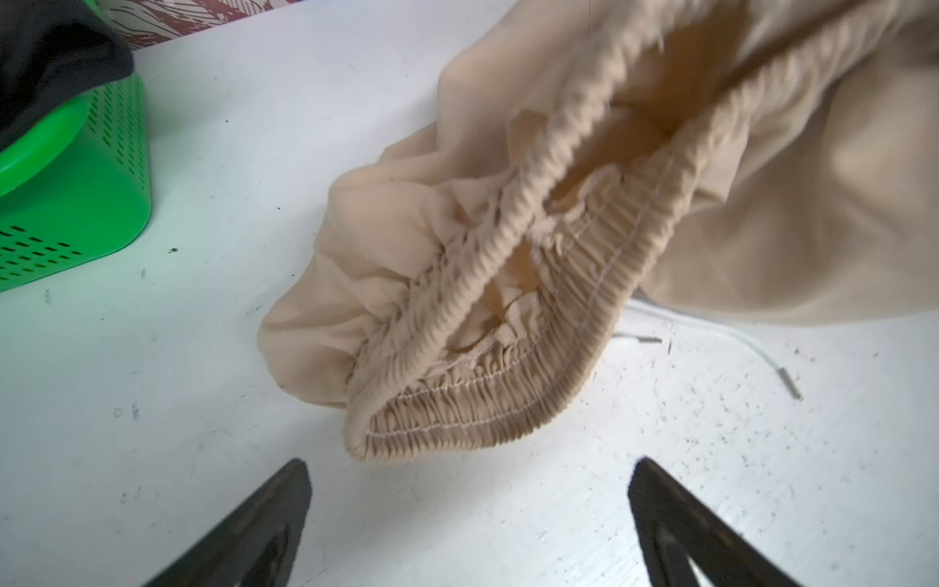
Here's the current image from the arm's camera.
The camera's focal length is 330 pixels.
the 3d offset from hand to the green basket at (x=76, y=168) in hand frame
Answer in mm. A rough figure will do. -> Left: 232 millimetres, up: 58 millimetres and forward: 148 millimetres.
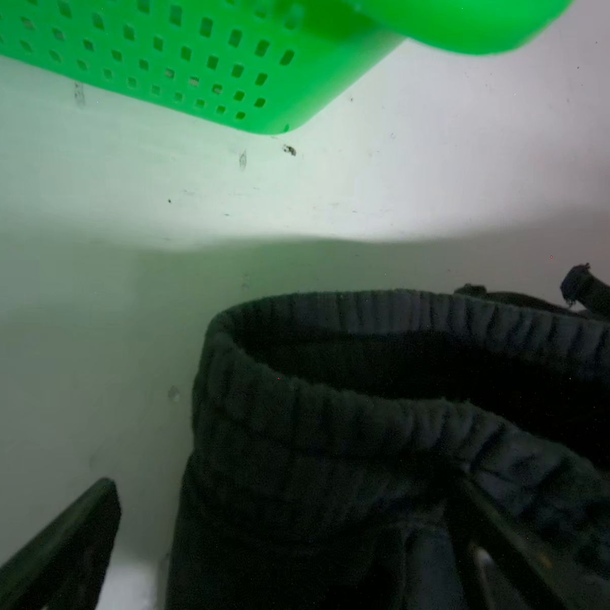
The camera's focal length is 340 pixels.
the 3d offset from hand to the green plastic basket at (x=248, y=64) in hand frame
Answer in mm. A rough figure will do. -> Left: 8 millimetres, up: 99 millimetres and forward: 56 millimetres.
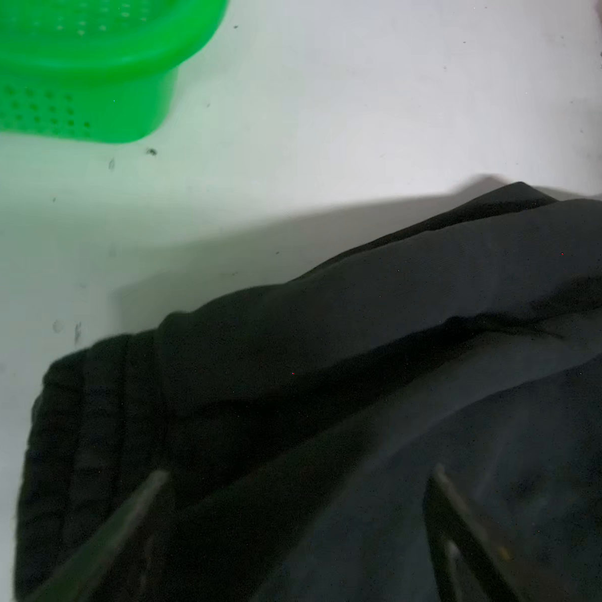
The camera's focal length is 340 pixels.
the 3d offset from hand to the green plastic basket at (x=52, y=67) in hand frame
Answer in mm. A rough figure will do. -> Left: 77 millimetres, up: 100 millimetres and forward: 67 millimetres.
